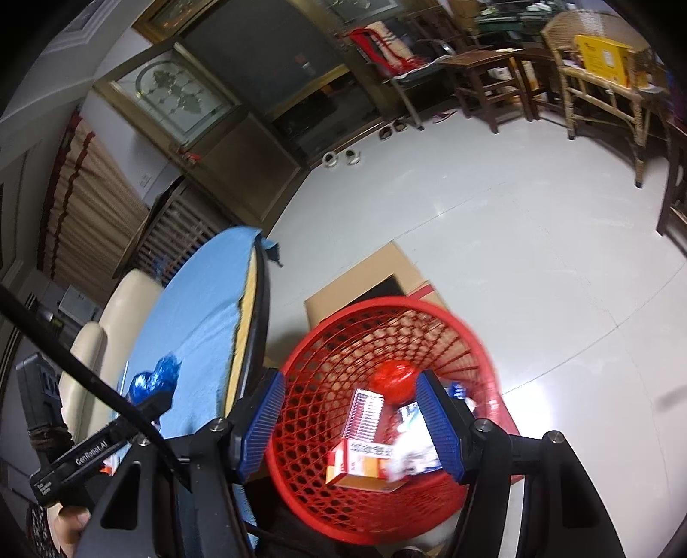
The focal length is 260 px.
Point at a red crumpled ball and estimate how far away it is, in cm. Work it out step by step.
Location: (392, 380)
Edges: (388, 405), (398, 360)
Size in the image = sqrt((398 - 388)^2 + (405 - 360)^2) = 46 px
True size ≈ 5.9 cm
Distance from the camera = focal length * true size / size in the image = 260 * 5.9 / 46 = 33.3 cm
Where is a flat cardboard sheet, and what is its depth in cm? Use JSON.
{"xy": [364, 279], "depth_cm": 49.5}
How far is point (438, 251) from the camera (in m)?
1.02
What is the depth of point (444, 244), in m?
1.02
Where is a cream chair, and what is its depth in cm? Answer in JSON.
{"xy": [125, 309], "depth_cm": 82.9}
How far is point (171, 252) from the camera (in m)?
2.06
